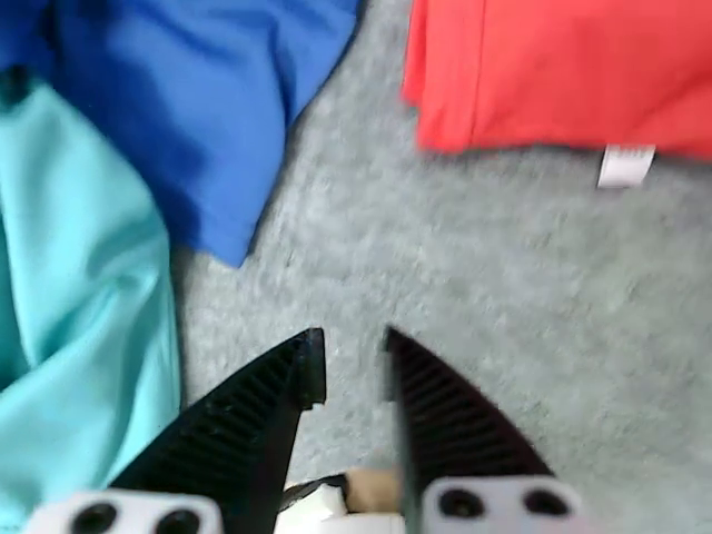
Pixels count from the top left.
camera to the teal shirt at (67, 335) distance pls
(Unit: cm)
16.3 centimeters, roughly.
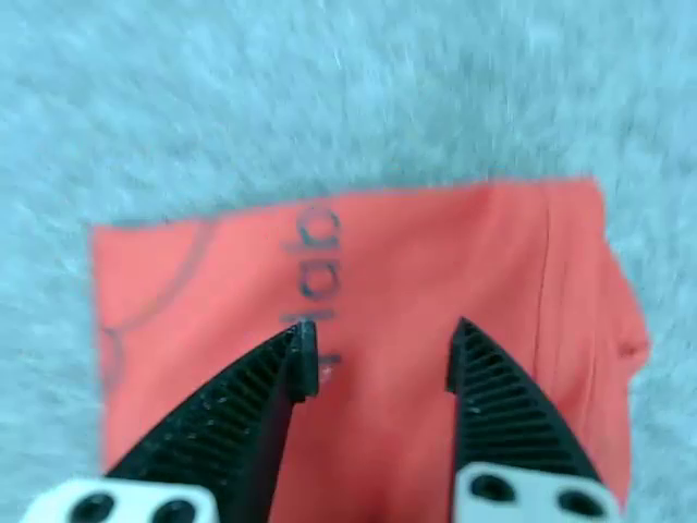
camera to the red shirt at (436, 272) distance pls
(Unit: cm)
16.2 centimeters, roughly.
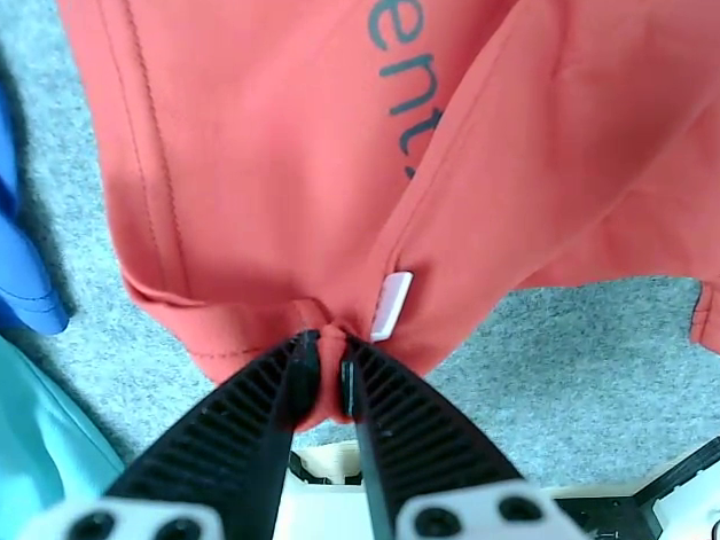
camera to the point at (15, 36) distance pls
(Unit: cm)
14.8 centimeters, roughly.
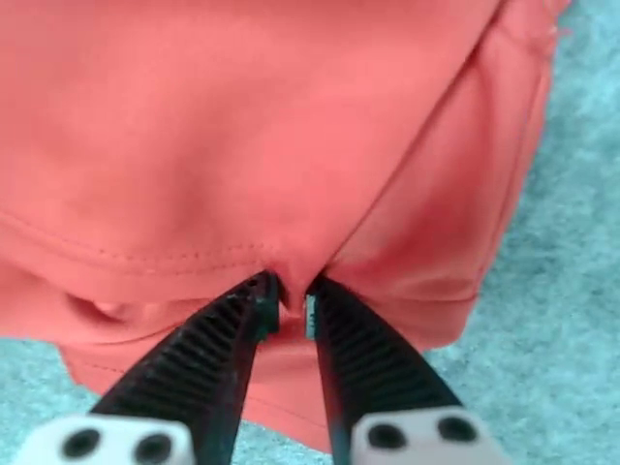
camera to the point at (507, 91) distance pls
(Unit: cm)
8.9 centimeters, roughly.
